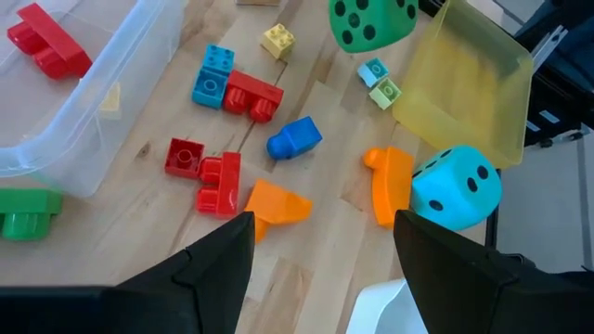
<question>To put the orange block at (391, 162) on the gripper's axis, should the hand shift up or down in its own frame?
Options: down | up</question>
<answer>down</answer>
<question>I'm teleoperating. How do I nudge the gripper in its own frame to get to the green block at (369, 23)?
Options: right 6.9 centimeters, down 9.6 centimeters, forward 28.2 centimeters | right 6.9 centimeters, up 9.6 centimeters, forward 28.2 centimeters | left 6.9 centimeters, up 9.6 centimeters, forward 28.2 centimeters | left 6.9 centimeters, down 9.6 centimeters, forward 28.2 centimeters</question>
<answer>right 6.9 centimeters, up 9.6 centimeters, forward 28.2 centimeters</answer>
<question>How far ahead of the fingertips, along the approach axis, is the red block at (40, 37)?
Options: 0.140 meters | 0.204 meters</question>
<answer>0.204 meters</answer>
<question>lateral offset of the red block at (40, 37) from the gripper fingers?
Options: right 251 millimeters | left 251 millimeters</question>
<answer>left 251 millimeters</answer>
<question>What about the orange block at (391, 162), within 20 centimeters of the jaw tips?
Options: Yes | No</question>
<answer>No</answer>
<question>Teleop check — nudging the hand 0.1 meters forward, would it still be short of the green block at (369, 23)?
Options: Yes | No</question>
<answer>Yes</answer>
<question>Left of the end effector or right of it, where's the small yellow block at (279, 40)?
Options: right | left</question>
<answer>left</answer>
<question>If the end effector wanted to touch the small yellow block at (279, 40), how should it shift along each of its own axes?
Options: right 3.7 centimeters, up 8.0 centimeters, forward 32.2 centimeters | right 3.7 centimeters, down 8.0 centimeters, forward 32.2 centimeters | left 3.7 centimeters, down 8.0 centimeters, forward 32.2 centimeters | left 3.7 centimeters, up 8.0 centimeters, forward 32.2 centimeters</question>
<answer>left 3.7 centimeters, up 8.0 centimeters, forward 32.2 centimeters</answer>
